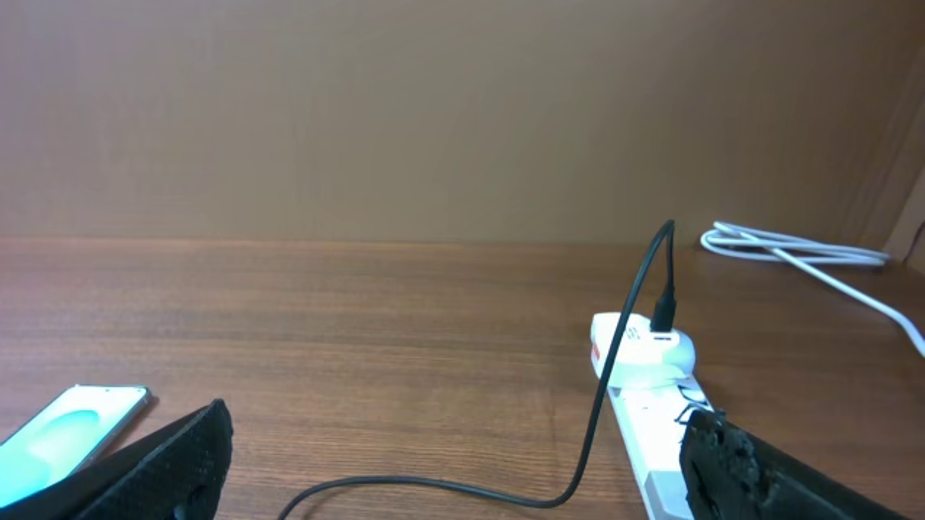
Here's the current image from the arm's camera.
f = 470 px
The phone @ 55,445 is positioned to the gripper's left.
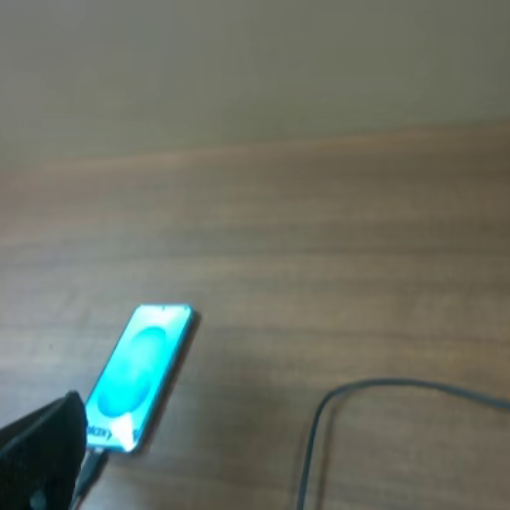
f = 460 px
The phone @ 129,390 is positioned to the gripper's left.
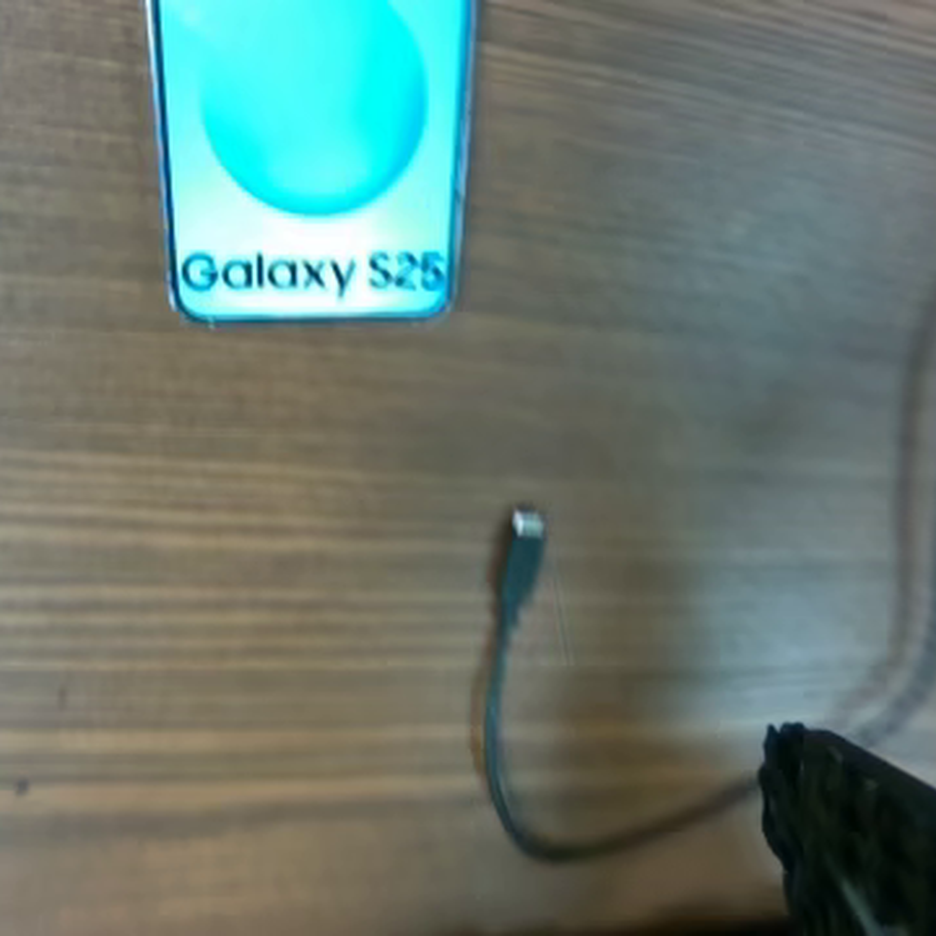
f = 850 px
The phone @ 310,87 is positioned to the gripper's left.
